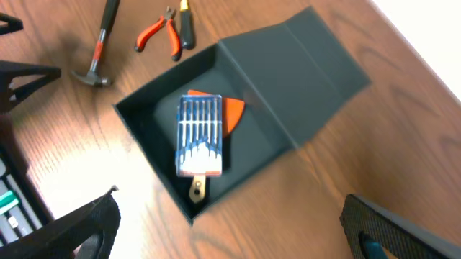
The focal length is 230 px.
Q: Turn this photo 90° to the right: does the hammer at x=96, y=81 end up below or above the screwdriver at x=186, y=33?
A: Above
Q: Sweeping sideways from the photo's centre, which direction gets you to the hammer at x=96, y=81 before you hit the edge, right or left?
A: Left
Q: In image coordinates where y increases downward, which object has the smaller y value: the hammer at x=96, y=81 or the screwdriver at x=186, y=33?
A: The screwdriver
